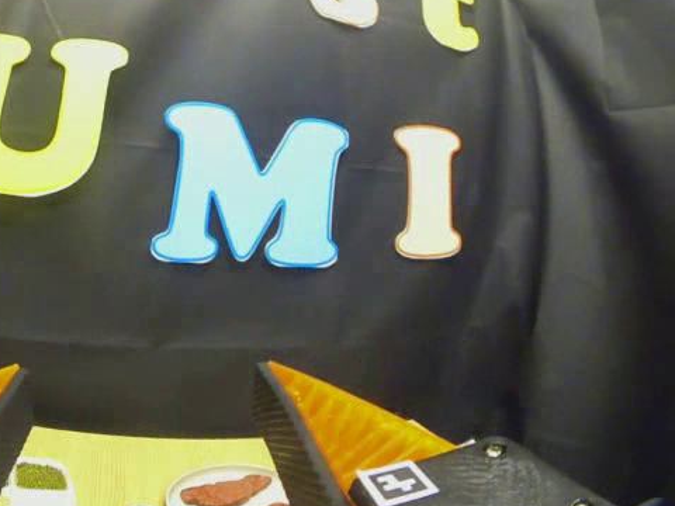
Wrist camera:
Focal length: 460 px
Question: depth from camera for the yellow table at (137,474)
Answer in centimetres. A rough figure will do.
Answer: around 56 cm

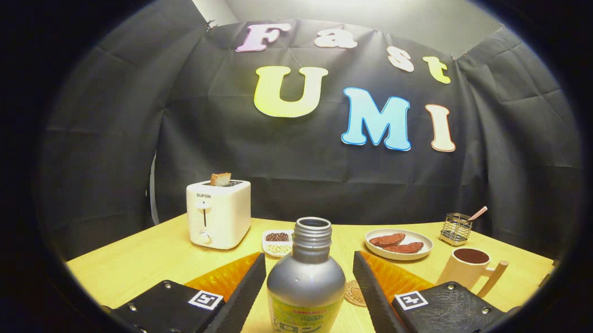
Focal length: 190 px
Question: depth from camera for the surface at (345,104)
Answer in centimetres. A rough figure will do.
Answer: around 72 cm

